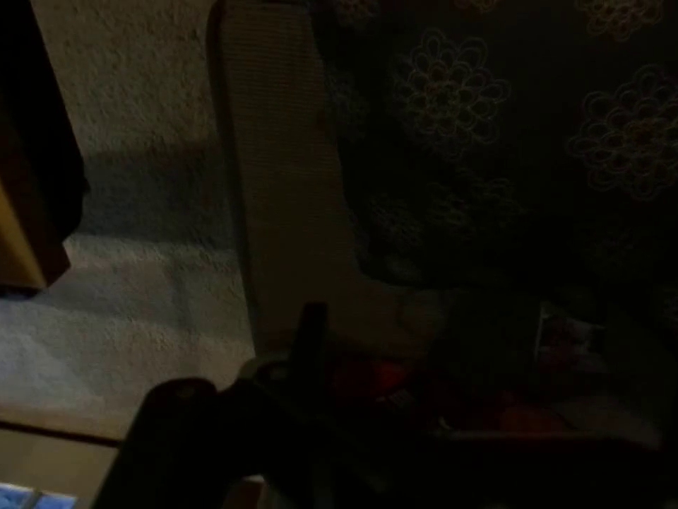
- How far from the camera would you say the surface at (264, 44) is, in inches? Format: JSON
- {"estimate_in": 21.4}
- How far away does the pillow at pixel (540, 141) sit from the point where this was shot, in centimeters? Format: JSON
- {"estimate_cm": 35.8}
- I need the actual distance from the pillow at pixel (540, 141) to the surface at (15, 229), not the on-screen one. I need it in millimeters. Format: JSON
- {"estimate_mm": 377}
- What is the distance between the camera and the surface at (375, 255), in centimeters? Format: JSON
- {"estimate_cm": 53.0}
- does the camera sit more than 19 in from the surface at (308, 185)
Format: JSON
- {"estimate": true}
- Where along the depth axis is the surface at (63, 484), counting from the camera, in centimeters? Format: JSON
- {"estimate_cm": 176.3}
